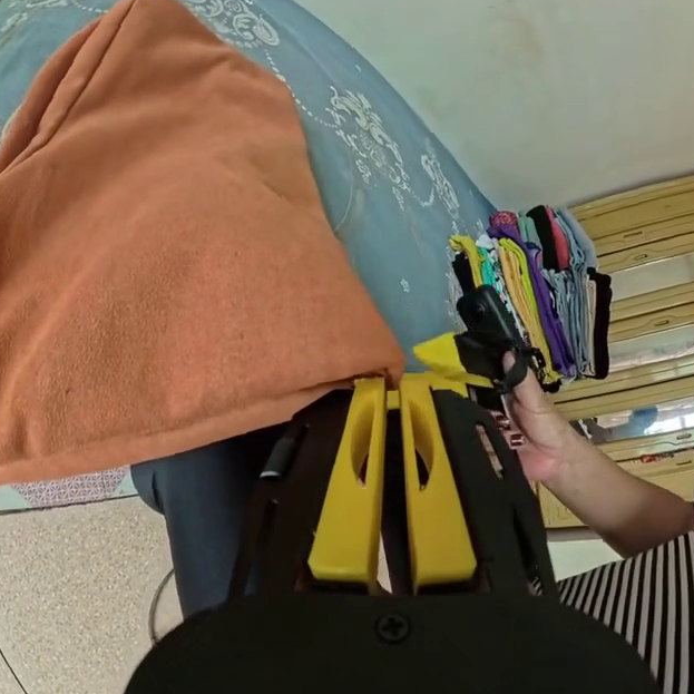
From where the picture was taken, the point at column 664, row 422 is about 111.8 cm away.
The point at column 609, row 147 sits 107.7 cm from the camera.
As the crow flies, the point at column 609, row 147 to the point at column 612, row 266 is 68.9 cm.
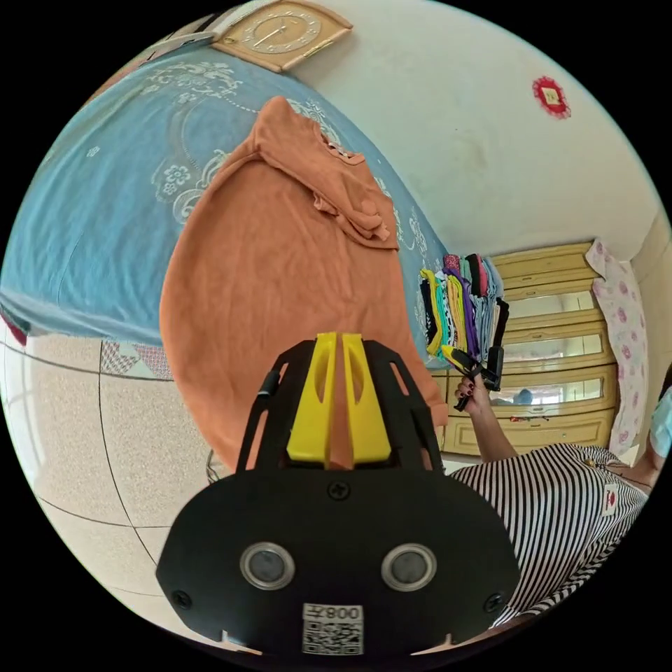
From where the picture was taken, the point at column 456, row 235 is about 143.4 cm away.
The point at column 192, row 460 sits 60.6 cm from the camera.
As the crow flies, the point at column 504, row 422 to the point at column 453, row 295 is 152.5 cm.
